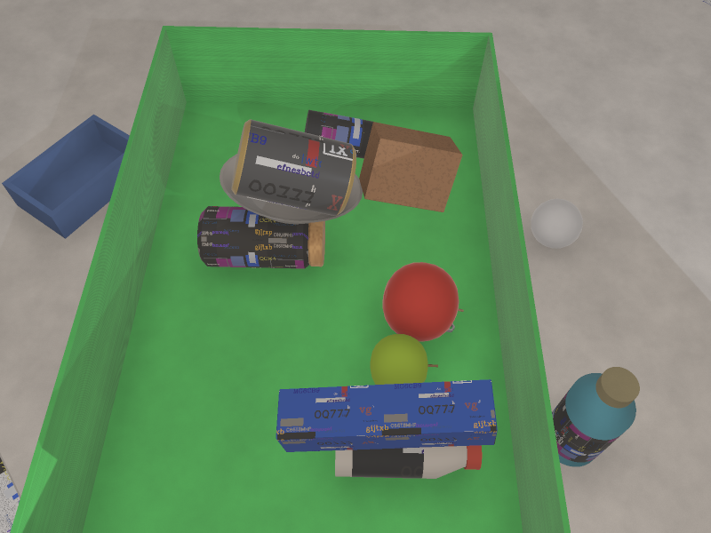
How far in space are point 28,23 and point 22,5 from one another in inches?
1.94

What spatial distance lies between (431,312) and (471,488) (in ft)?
0.55

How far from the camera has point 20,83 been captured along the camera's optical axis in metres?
0.88

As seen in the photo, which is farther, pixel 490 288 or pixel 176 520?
pixel 490 288

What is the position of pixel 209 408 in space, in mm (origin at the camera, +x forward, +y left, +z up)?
(621, 144, -140)

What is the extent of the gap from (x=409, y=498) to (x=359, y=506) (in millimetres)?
46

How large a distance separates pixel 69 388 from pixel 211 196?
313mm

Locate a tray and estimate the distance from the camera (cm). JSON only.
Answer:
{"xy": [69, 175], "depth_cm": 78.5}

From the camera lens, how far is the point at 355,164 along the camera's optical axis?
0.60 m

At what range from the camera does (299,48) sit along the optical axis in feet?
2.56

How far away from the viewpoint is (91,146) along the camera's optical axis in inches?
31.72

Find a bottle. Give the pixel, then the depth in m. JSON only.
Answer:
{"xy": [595, 415], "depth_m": 0.514}

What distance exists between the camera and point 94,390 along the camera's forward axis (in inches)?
22.70

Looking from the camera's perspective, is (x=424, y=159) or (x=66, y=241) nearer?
(x=424, y=159)

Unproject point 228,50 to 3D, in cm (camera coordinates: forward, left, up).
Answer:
(78.6, 15.8, 27.0)

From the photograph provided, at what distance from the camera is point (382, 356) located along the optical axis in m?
0.59

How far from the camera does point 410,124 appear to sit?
2.754ft

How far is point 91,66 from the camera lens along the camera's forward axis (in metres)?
0.90

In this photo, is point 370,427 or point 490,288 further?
point 490,288
